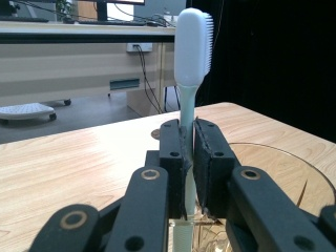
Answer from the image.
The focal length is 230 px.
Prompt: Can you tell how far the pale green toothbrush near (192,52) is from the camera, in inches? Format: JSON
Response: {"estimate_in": 3.6}

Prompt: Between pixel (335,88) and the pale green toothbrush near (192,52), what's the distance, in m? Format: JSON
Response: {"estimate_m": 1.153}

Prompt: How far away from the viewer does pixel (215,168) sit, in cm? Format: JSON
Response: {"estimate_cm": 7.8}

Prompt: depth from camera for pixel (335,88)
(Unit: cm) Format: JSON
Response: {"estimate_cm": 98.8}

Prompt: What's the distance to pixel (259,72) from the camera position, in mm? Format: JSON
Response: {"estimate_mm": 1329}

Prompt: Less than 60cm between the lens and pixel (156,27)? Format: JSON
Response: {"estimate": false}

